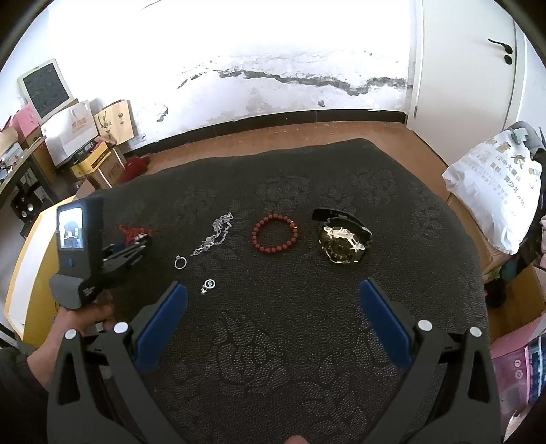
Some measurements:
Depth reading at the spot at 140,90? (in cm)
111.3
At what distance from the camera does the spot at 213,378 appear? (in cm)
17.8
How far does the spot at 279,107 sit from the spot at 452,186? (in cm)
127.3
At what distance from the camera does the spot at 452,186 appear? (in cm)
56.3
Depth estimate for the spot at 177,298, please. (in cm)
9.6
Quick one: depth of the spot at 250,125? (in cm)
148.6
From where this photo was taken, how far away is the spot at 279,107? (in cm)
139.5
How much distance separates the camera from the spot at 182,109? (in cm)
132.1
